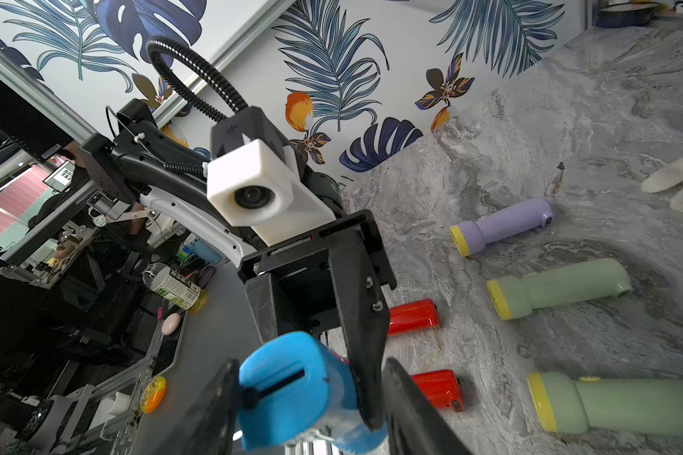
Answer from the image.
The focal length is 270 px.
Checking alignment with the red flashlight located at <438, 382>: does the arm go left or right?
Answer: Right.
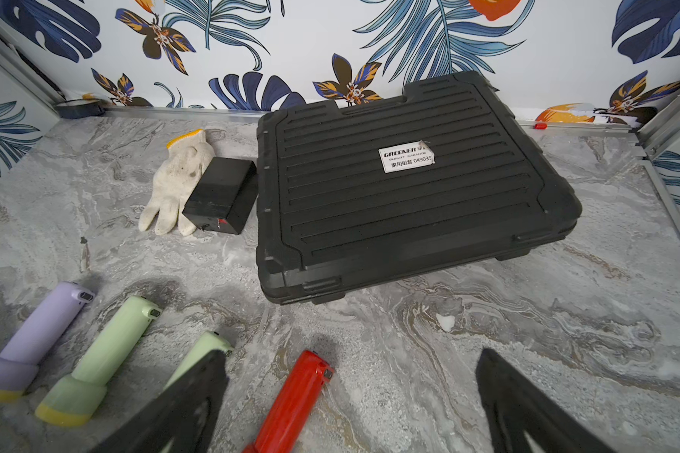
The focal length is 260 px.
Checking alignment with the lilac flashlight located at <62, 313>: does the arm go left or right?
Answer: Left.
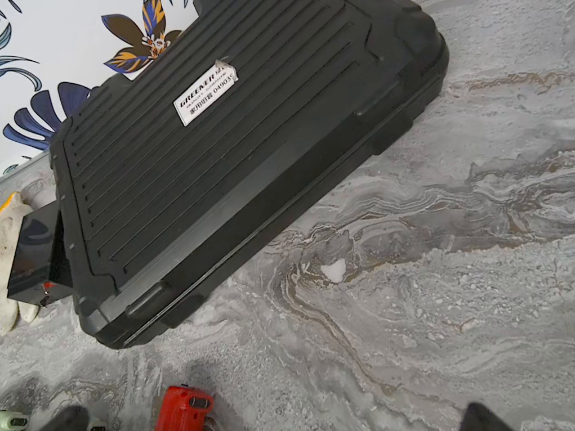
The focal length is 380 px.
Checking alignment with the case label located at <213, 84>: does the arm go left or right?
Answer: Left.
